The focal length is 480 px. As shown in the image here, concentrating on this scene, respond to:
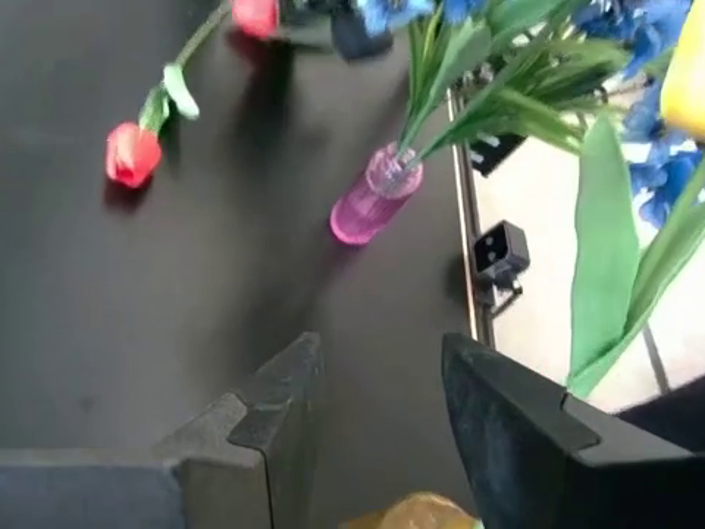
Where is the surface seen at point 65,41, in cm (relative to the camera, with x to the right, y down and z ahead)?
(-23.4, -18.1, 38.0)

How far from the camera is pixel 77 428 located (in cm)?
25.0

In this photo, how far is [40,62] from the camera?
359 mm

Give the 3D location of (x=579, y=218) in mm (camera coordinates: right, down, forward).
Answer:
(69, -14, 146)

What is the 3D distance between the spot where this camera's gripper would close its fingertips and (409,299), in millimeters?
311

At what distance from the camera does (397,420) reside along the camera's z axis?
1.145 ft

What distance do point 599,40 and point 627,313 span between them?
0.454 ft

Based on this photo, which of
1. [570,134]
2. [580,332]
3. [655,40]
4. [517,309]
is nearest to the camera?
[580,332]

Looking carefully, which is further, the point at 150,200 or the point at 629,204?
the point at 150,200

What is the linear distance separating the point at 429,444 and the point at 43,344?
10.39 inches

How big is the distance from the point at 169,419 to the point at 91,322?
7.5 cm

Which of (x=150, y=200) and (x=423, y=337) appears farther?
(x=423, y=337)

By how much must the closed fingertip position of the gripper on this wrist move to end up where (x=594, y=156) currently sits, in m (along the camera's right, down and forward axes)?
(0.061, -0.051, 0.026)

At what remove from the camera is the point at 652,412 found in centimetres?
58.7

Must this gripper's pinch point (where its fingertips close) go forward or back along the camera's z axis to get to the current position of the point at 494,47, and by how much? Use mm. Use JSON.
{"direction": "forward", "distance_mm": 111}

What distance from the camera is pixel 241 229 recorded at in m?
0.37

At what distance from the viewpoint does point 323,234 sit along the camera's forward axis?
409 millimetres

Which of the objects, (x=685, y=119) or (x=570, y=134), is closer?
(x=685, y=119)

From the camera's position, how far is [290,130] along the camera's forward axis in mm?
457

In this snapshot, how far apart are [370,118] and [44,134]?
1.050 feet

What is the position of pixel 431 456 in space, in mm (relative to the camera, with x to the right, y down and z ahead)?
(57, 141, 348)

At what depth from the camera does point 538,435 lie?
2.55 inches

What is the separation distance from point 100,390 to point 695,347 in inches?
112.26

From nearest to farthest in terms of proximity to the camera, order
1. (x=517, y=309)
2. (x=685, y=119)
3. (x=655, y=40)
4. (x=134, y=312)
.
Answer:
(x=685, y=119) → (x=655, y=40) → (x=134, y=312) → (x=517, y=309)

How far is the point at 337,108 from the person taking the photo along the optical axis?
20.18 inches

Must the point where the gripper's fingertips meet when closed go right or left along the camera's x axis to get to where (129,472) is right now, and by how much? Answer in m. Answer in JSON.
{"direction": "left", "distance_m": 0.024}

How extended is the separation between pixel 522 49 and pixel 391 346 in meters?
0.23
